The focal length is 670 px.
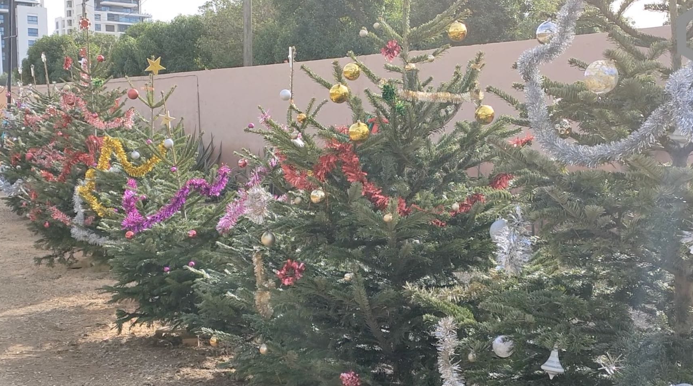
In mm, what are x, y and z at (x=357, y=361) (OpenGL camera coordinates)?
(50, -763, -3034)

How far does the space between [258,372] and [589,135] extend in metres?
1.84

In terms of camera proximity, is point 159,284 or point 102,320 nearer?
point 159,284

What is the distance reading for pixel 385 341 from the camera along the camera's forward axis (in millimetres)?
2984

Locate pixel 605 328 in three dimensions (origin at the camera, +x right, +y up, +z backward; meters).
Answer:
(0.86, -0.45, -2.20)

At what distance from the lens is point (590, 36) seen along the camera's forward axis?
657cm

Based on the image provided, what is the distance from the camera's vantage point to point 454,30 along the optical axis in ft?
9.53

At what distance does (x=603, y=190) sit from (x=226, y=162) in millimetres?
11228

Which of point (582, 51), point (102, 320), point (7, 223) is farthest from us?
point (7, 223)

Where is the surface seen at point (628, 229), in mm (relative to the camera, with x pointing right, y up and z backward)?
(869, -114, -2047)

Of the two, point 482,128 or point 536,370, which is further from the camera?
point 482,128

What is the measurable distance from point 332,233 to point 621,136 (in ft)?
4.39

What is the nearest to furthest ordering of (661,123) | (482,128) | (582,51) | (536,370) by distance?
(661,123), (536,370), (482,128), (582,51)

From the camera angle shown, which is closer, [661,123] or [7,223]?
[661,123]

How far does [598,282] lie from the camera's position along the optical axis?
242 cm

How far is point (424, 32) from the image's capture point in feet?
10.1

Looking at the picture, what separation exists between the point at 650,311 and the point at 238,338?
1929mm

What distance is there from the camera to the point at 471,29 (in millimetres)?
16789

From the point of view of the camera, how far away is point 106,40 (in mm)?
32728

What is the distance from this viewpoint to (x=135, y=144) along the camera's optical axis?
18.7 ft

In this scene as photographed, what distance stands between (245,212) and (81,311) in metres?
3.25

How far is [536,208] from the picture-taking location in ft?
7.25

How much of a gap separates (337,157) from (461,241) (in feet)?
2.13
